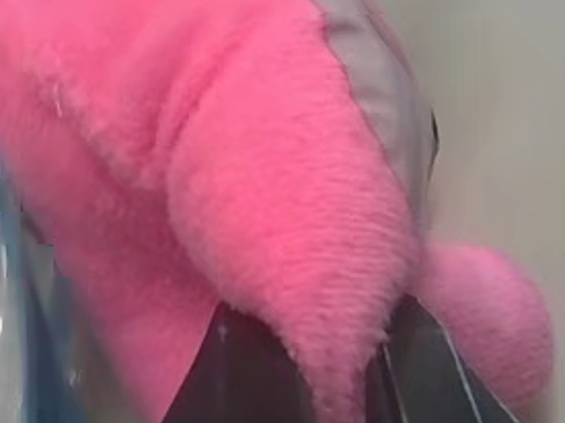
Query: Where in the image do you see the pink plush toy, and how far from the camera (in m)?
Result: x=200, y=144, 0.086 m
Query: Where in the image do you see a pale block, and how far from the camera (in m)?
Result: The camera can't see the pale block from here.
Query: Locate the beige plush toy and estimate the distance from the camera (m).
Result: I don't see the beige plush toy anywhere in the frame.
